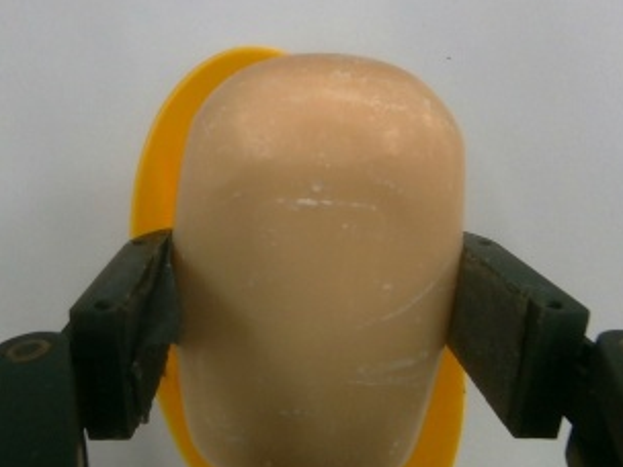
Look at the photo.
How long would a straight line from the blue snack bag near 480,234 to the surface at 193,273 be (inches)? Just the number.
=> Not visible
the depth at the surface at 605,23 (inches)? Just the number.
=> 7.5
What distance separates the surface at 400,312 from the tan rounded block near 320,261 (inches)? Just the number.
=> 0.7
